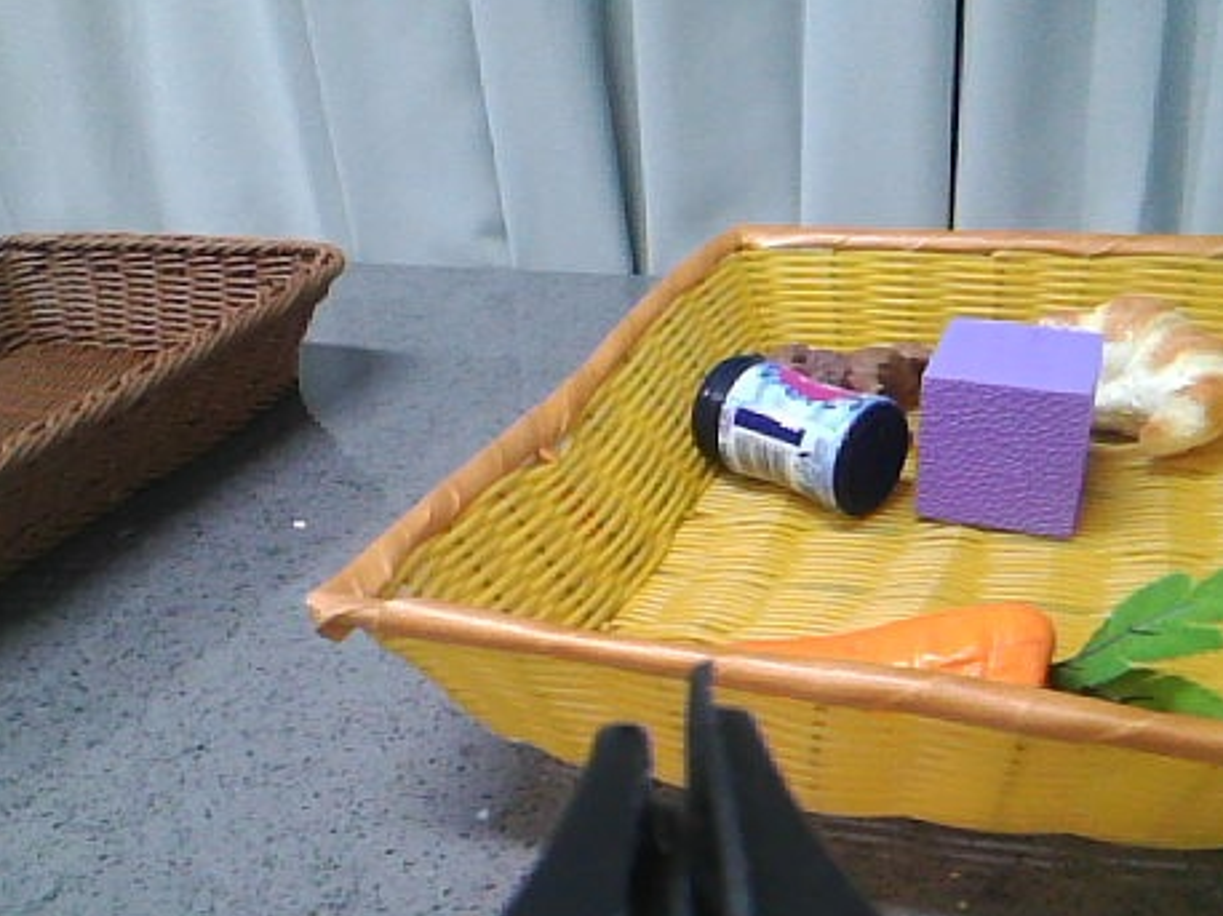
If y coordinates were measured upward from the bottom edge of the photo, which of the purple block at pixel <1008, 428> or the carrot would have the larger y?
The purple block.
If the picture were flipped upside down, would the carrot be below the dark bottle at pixel <797, 428>?
No.
To place a cup beside the dark bottle at pixel <797, 428> on the side away from the croissant, should it go right or left of the dark bottle at pixel <797, 428> in the image?
Left.
If the yellow basket at pixel <877, 706> were pushed to the left in the image, would it end up nearer the photo's centre?
Yes.
Would shifting the dark bottle at pixel <797, 428> to the left, in the camera's view, reduce its clearance from the purple block at pixel <1008, 428>?
No.
When the carrot is pulled away from the croissant, which side of the carrot goes first, left or right?
Left.
